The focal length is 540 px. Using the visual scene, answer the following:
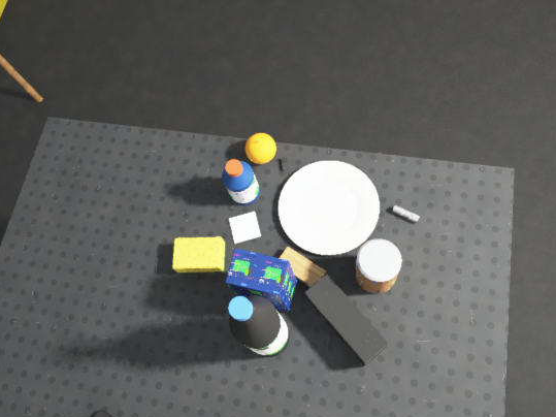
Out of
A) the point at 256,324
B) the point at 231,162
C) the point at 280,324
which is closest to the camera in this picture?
the point at 256,324

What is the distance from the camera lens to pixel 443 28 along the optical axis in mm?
2194

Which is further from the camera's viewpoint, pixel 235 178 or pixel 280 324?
pixel 235 178

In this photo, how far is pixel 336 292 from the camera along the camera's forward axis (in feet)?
3.126

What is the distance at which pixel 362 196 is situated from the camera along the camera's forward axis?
105.9 cm

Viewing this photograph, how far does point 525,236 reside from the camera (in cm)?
186.9

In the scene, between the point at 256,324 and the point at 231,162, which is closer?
the point at 256,324

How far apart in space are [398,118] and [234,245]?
122.6 centimetres

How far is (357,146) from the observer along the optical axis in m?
2.059

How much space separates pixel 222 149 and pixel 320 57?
121.8 centimetres

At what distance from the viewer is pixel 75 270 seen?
1086mm

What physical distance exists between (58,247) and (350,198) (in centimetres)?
60.8

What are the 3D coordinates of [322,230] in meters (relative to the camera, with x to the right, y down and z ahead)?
(0.086, 0.043, 1.051)

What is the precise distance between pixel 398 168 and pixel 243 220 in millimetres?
325

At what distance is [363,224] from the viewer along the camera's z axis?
1.038m

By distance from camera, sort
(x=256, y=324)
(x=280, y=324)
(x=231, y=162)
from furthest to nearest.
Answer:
(x=231, y=162) > (x=280, y=324) > (x=256, y=324)

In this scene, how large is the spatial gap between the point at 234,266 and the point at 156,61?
1.664 meters

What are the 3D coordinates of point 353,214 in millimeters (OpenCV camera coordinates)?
(147, 11, 1055)

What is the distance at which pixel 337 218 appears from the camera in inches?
41.58

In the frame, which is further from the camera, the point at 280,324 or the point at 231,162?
the point at 231,162

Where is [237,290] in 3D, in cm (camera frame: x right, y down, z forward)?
(-6.9, 14.0, 92.1)

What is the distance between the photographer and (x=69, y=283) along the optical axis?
3.539 feet

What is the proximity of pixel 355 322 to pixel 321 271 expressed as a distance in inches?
4.72
